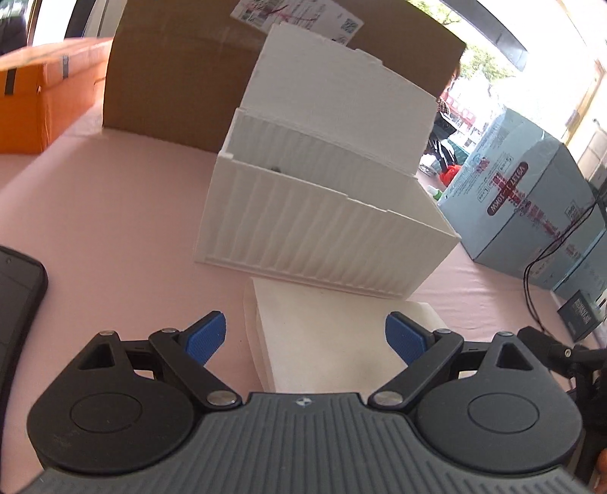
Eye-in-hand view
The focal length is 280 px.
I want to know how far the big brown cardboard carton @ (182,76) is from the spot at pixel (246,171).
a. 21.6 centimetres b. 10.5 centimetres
a
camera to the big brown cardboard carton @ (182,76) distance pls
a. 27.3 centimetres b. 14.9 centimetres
a
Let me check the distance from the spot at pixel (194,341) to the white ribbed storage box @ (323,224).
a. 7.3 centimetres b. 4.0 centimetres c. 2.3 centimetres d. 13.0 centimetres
d
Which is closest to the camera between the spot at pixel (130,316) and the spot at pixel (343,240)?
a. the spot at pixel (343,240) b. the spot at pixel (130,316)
b
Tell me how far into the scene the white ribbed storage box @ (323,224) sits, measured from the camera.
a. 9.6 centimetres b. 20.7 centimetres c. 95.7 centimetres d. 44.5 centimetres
b
